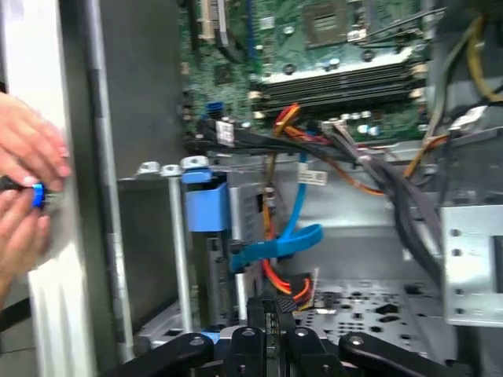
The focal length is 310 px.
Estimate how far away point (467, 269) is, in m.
0.153
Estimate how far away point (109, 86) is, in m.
0.214
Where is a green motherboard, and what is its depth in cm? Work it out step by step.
Location: (308, 51)
Opposite edges: (181, 71), (424, 71)
Span in pixels = 424 - 181 = 243 px
Physical span: about 24.1 cm
Depth = focal length * physical span / span in pixels = 310 * 24.1 / 243 = 30.7 cm
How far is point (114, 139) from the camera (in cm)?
21.4
